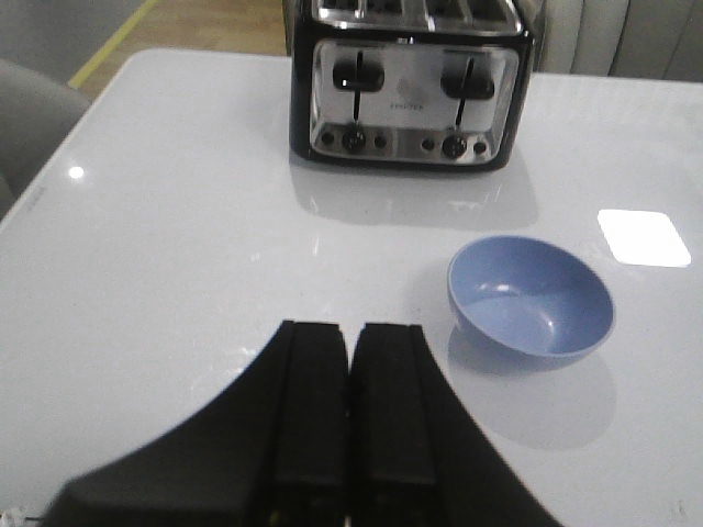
**Q: distance between the spot at (644, 458) and the spot at (153, 418) (cm)?**
36.6 cm

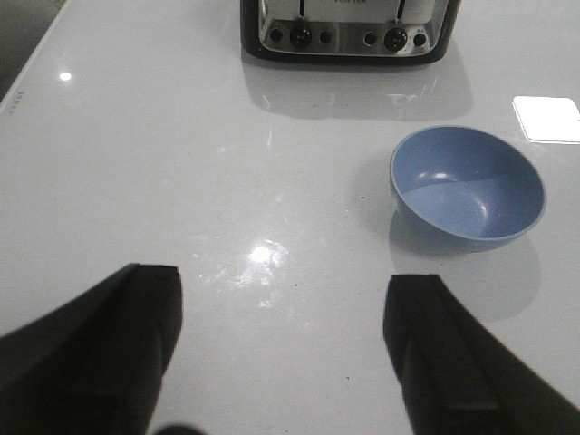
**Q: distance between the spot at (91, 115) and the spot at (267, 42) (cm)?**
22.7 cm

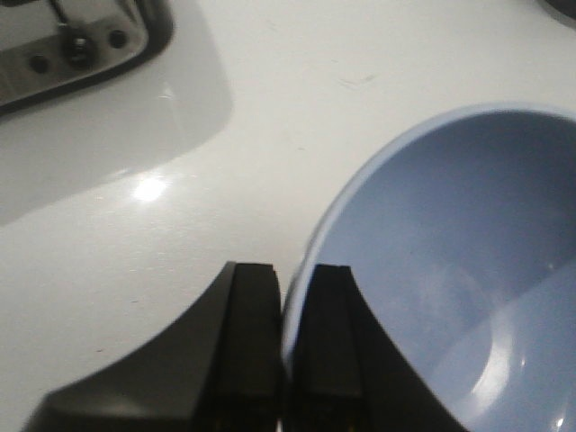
**Q: distance between the spot at (209, 370) and the spot at (499, 177) (cm)?**
12.1 cm

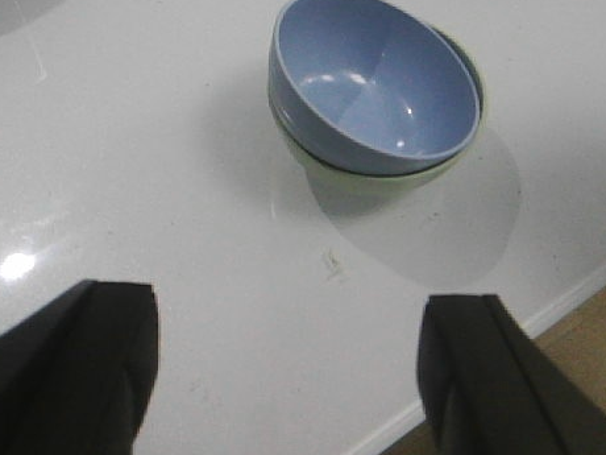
**Q: distance between the spot at (386, 305) and the spot at (119, 400) (cm)?**
30.7 cm

